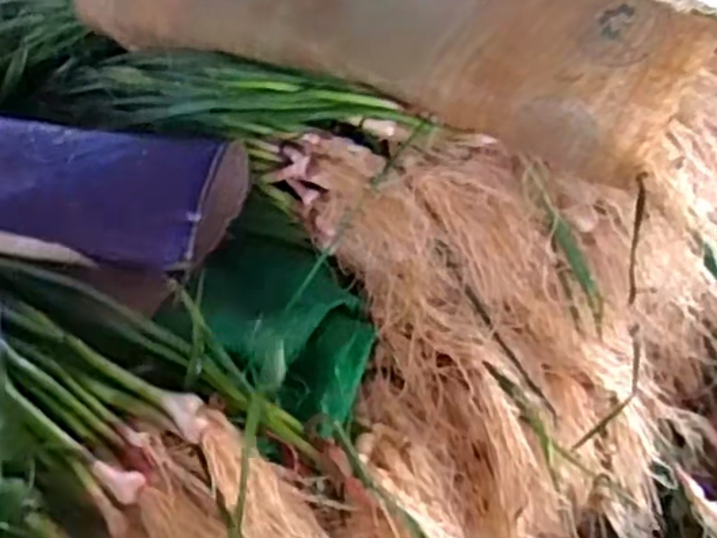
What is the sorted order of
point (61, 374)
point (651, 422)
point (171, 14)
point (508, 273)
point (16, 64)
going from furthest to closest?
point (16, 64), point (651, 422), point (171, 14), point (508, 273), point (61, 374)

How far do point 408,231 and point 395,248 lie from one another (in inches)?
0.64

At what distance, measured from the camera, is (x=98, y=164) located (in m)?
0.587

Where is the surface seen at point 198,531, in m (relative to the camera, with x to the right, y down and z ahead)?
(-0.092, 0.150, 0.454)

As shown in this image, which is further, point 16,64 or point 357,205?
point 16,64

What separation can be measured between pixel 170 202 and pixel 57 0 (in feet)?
1.238

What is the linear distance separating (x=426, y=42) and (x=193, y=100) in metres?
0.233

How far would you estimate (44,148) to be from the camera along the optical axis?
0.607 metres

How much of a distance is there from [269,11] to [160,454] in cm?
34.4

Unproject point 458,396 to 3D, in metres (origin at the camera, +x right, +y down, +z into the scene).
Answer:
(0.067, 0.086, 0.544)

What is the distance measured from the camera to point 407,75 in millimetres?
529

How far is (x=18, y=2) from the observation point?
838 mm

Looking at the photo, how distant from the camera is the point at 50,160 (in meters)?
0.597

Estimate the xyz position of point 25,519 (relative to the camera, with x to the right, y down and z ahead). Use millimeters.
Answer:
(-198, 148, 462)

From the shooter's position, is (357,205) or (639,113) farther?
(357,205)

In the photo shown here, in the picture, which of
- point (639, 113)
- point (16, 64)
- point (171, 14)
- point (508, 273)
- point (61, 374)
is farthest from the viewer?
point (16, 64)

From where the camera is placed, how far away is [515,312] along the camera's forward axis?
1.861 feet

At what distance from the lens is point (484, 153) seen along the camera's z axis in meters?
0.569

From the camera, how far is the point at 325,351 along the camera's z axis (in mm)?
529

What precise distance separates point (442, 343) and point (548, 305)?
0.084 m

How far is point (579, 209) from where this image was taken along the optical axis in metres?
0.564

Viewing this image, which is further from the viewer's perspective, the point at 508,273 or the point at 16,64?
the point at 16,64

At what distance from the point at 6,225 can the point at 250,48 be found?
0.776 feet
